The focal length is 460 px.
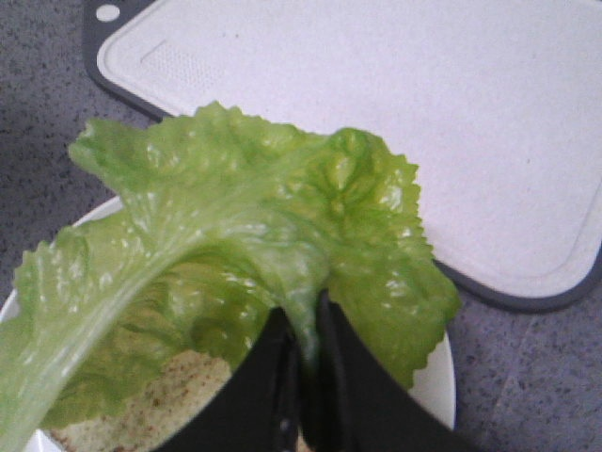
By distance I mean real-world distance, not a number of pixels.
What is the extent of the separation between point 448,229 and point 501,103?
0.310 feet

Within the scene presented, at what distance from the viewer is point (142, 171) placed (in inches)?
5.29

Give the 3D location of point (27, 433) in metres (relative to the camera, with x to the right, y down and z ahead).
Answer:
(-0.063, 0.051, 0.109)

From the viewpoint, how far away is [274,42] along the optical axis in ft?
0.983

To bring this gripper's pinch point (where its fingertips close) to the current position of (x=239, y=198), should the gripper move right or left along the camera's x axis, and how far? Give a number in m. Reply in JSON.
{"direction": "left", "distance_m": 0.020}

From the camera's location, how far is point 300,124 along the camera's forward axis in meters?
0.265

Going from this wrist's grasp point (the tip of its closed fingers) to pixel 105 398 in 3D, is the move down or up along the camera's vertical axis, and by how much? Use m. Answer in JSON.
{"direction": "down", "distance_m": 0.021}

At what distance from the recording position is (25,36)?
311 mm

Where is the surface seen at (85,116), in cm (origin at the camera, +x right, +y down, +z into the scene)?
(-12.6, -5.8, 27.6)

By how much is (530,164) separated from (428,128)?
5.7 cm

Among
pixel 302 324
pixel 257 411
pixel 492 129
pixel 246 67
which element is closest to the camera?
pixel 257 411

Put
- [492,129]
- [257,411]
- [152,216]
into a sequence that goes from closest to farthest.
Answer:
[257,411]
[152,216]
[492,129]

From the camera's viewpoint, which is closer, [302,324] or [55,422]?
[302,324]

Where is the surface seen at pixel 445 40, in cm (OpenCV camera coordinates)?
(9.5, -11.2, 30.0)

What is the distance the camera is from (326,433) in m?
0.094

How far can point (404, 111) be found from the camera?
0.886 ft

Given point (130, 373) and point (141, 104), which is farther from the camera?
point (141, 104)

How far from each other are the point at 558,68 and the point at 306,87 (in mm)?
156

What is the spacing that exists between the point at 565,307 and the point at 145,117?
245mm

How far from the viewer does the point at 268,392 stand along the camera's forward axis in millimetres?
76

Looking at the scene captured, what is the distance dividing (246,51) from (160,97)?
0.207ft

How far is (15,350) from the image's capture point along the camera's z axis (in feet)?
0.387

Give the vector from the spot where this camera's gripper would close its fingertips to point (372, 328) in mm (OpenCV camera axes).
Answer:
(17, -2, 7)

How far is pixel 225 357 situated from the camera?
0.135 m

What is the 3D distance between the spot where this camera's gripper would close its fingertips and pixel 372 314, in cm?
2.0

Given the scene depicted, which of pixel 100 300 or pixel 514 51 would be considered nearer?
pixel 100 300

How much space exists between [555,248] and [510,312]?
0.131 ft
